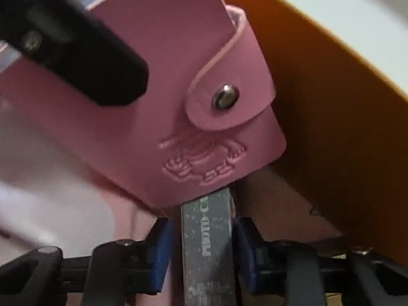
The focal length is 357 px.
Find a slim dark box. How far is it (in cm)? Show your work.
Location: (210, 250)
Opposite edges: (182, 252), (232, 250)
Apparent span = √((232 − 182)² + (252 − 250)²) = 50 px
True span ≈ 1.7 cm
Depth = focal length × true span ÷ apparent span = 357 × 1.7 ÷ 50 = 12.1 cm
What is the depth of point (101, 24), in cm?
7.9
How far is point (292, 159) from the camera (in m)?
0.184
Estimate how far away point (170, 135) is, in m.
0.118
